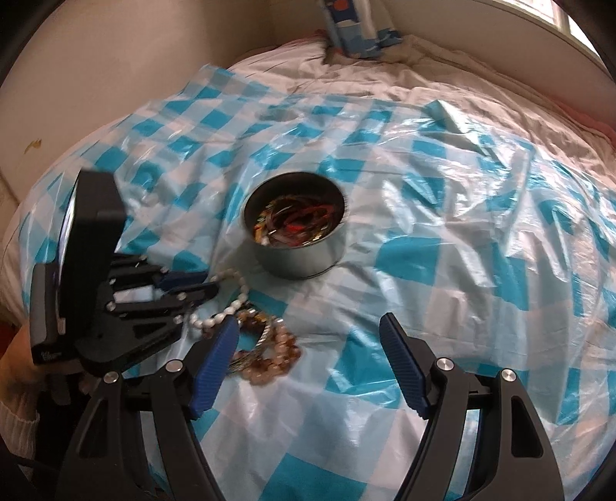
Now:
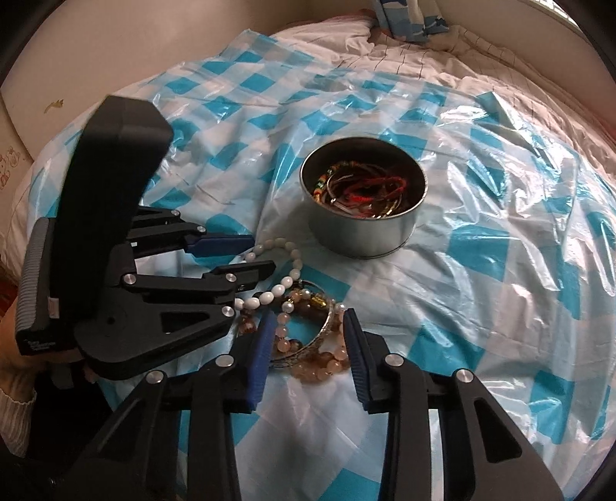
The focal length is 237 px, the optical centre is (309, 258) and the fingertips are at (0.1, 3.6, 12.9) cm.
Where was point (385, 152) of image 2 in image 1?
[316, 183]
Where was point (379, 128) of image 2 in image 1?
[321, 155]
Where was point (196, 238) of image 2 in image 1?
[161, 277]
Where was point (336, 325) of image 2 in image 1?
[273, 335]
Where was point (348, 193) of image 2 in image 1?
[286, 223]
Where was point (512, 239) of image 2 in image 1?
[443, 244]
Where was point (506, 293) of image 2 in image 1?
[436, 296]
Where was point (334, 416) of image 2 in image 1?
[277, 410]
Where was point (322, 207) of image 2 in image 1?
[259, 241]
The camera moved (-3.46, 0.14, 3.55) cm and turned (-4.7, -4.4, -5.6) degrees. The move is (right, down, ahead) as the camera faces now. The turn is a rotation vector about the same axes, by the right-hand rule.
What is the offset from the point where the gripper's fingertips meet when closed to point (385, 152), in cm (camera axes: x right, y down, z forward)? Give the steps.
Match in image 1: (316, 183)
Lens distortion: too large to triangulate
Depth ~ 18.8 cm
Right of the camera ~ 6.8 cm
Down from the camera ~ -9.4 cm
From the fingertips = (right, down, depth) - fingertips = (6.8, -9.4, 18.8) - (0.1, 3.6, 12.9) = (6.7, -13.0, 5.9) cm
Between the fingers? no
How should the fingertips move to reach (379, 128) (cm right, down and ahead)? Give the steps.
Match in image 1: (321, 155)
Lens distortion: too large to triangulate
Depth ~ 26.4 cm
Right of the camera ~ 9.1 cm
Down from the camera ~ -16.9 cm
From the fingertips = (right, down, depth) - fingertips = (9.1, -16.9, 26.4) - (0.1, 3.6, 12.9) = (9.0, -20.5, 13.5) cm
Between the fingers? no
